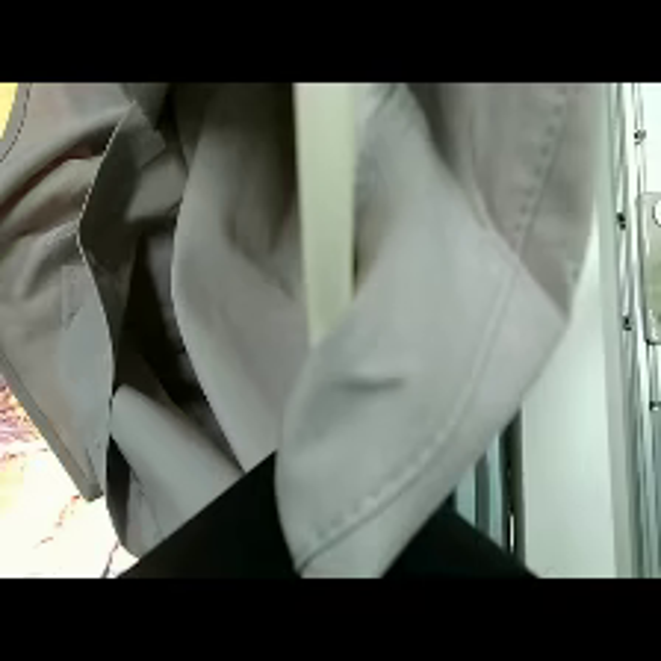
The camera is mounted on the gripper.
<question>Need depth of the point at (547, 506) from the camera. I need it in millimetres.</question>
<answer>Around 448 mm</answer>
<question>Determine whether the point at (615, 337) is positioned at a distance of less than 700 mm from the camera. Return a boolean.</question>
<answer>True</answer>
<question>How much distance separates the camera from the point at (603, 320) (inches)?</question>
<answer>Around 18.3 in</answer>
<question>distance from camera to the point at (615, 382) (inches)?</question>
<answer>Around 18.1 in</answer>
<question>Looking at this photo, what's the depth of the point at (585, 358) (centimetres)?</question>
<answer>Around 46.1 cm</answer>
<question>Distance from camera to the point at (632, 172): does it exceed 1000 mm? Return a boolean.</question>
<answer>False</answer>
